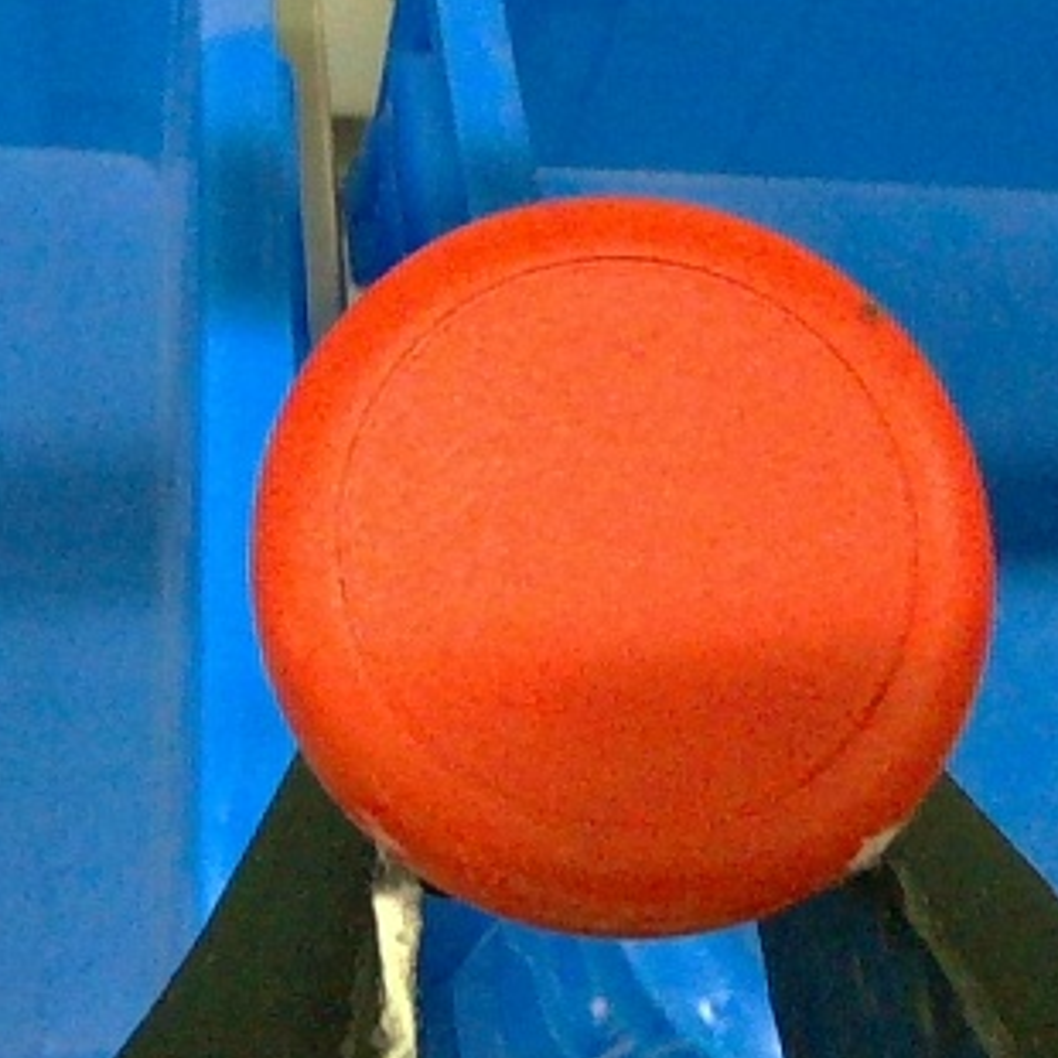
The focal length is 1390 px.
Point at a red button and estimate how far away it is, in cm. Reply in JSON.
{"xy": [622, 564], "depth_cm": 6.6}
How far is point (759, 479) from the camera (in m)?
0.067
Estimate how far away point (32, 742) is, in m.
0.351
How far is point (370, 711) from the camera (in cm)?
6.3
